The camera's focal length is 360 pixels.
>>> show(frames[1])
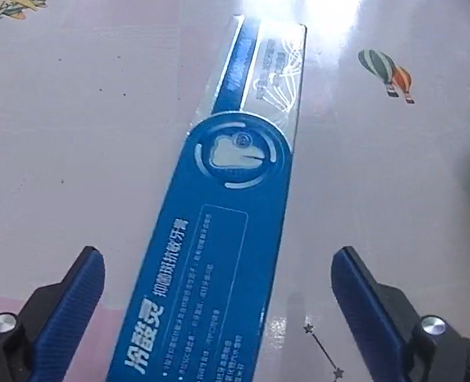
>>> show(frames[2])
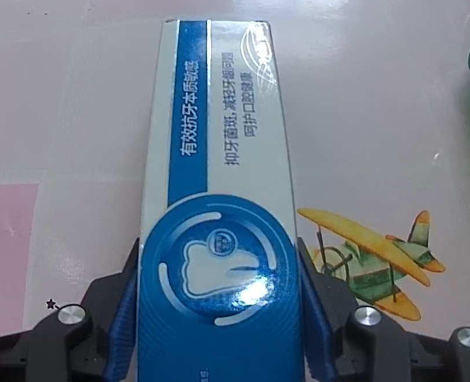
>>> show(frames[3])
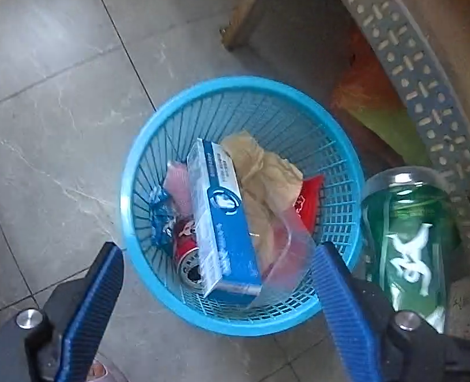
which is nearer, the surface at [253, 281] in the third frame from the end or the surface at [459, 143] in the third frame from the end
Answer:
The surface at [253, 281] in the third frame from the end
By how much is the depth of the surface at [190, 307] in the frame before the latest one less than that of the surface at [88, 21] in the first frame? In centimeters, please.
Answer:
14cm
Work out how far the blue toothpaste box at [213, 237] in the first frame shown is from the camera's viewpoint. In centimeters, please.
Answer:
Approx. 12cm
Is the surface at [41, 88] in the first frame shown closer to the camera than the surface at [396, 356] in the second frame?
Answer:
No
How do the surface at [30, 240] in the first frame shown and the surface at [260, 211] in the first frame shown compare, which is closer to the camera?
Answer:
The surface at [260, 211] in the first frame shown
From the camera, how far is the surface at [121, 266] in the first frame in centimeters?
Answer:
Approx. 15cm
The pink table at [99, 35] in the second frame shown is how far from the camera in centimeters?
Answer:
Approx. 18cm
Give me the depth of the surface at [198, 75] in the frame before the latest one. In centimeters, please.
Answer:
Approx. 14cm
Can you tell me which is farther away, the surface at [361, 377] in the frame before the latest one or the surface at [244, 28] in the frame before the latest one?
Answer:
The surface at [244, 28] in the frame before the latest one
